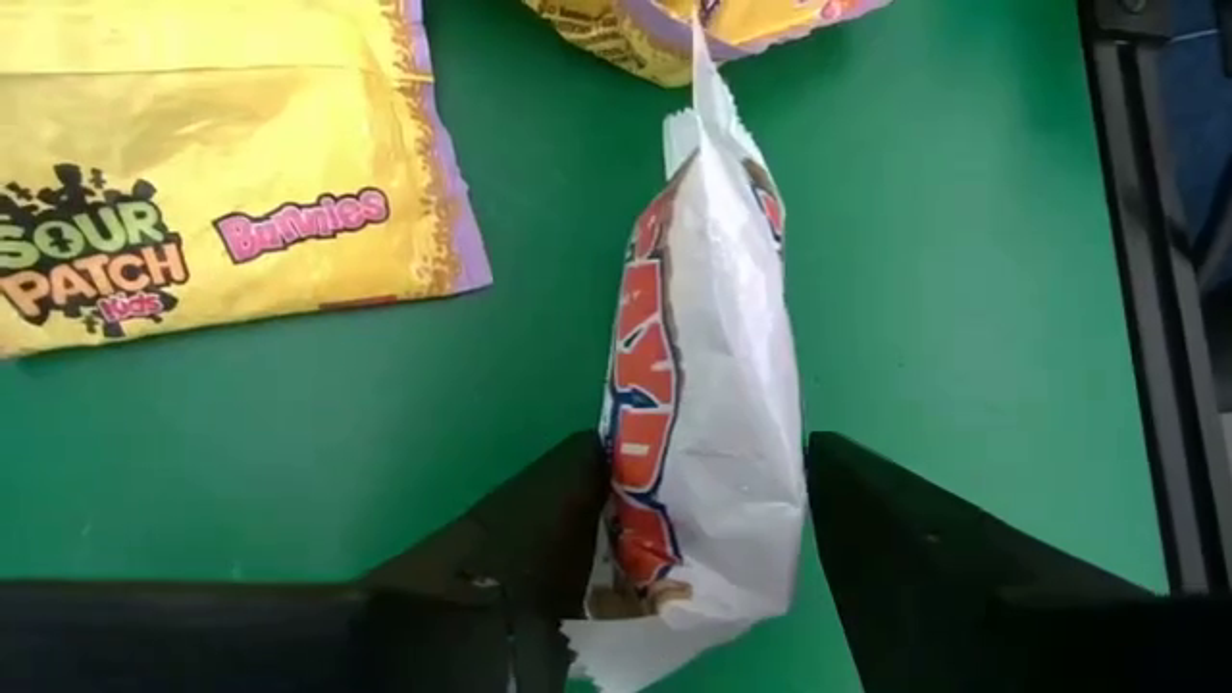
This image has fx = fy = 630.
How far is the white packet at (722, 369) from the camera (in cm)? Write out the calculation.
Physical span: about 2.6 cm
Endpoints: (613, 351), (798, 383)
Span in the image = sqrt((798 - 613)^2 + (383 - 351)^2) = 188 px
Depth = focal length * physical span / span in the image = 630 * 2.6 / 188 = 8.7 cm
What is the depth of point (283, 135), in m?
0.091
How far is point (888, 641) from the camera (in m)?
0.076
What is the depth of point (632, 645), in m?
0.085
